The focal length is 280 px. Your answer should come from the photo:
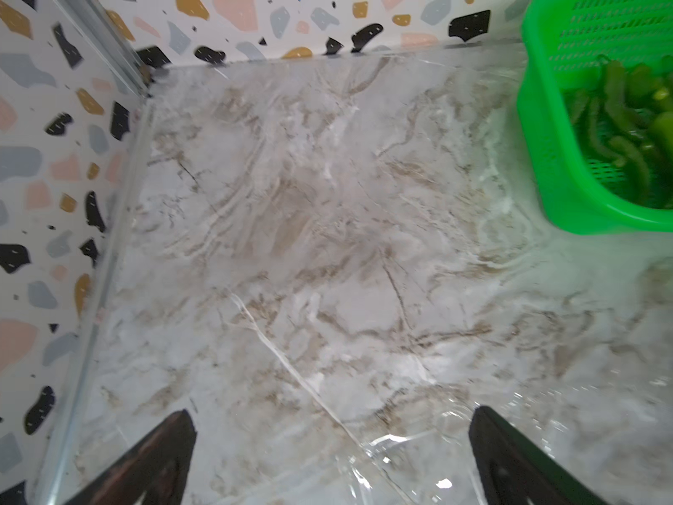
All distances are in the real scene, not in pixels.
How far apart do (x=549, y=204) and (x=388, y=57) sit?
0.291 meters

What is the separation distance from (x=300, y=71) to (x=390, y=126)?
16.3 centimetres

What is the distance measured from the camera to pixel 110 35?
16.23 inches

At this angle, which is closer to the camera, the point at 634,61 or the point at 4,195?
the point at 4,195

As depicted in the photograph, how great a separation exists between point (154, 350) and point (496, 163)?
1.489 feet

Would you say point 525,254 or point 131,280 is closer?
point 525,254

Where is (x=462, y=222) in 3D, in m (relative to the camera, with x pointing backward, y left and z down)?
(-0.333, -0.147, -0.032)

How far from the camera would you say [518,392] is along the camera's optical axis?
273 millimetres

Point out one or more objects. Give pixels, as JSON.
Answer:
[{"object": "faint clear plastic container", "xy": [402, 451]}]

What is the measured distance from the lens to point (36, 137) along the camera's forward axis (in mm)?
347

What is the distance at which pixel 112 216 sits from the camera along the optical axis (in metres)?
0.419

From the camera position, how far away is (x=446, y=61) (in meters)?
0.415

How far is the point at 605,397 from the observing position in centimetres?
26.7

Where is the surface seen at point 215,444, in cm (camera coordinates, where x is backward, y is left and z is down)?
(-27.8, 12.2, 18.1)

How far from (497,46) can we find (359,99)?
0.214 m

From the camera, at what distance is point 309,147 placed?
384mm

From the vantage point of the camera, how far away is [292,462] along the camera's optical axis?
10.53 inches

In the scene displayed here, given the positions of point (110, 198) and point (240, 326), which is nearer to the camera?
point (240, 326)
